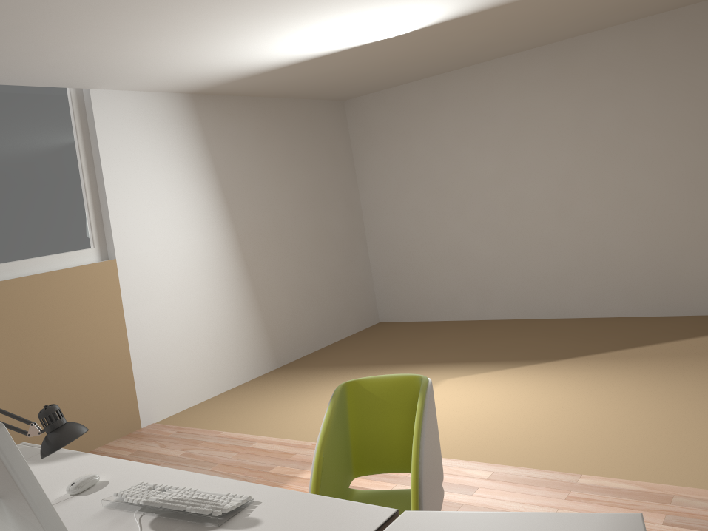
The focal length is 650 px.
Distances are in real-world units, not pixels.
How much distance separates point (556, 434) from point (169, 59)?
3.42m

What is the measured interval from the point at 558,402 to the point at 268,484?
185 cm

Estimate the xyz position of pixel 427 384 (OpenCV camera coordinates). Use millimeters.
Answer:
(252, 406, 2308)

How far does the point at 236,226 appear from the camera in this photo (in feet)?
19.7

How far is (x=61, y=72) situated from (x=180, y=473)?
321cm

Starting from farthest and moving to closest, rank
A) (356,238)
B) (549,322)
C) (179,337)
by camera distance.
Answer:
(356,238) > (549,322) > (179,337)

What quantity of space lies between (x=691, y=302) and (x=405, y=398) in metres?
4.35

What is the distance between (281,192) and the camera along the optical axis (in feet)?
21.4

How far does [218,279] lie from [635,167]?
12.7 ft

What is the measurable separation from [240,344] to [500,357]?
2282 millimetres

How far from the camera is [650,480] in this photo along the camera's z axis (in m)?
3.08

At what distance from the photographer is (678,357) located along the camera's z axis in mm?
4718

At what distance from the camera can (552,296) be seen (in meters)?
6.47

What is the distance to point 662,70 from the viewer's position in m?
5.50

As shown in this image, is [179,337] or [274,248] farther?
[274,248]

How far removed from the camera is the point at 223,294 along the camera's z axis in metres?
5.85

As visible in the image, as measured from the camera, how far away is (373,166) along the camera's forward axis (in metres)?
7.41

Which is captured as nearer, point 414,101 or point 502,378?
point 502,378

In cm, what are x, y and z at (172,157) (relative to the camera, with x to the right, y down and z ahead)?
(-155, -91, 546)

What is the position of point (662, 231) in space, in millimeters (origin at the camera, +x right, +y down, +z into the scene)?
(2722, -307, 5770)

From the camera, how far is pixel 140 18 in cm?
341

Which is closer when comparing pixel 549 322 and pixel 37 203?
pixel 37 203

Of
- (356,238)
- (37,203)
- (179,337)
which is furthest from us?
(356,238)
